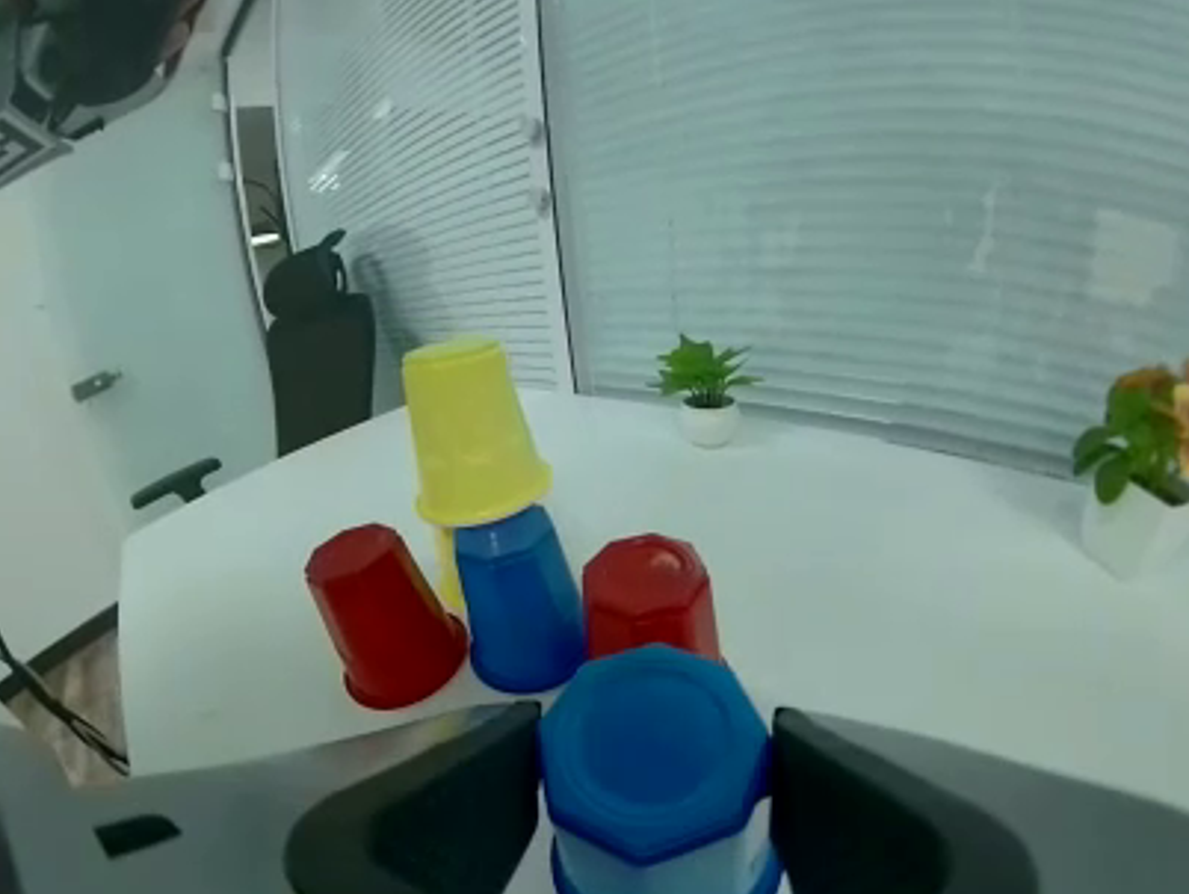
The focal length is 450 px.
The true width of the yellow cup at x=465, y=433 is five centimetres.
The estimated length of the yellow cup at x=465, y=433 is eight centimetres.
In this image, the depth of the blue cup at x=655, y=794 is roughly seven centimetres.
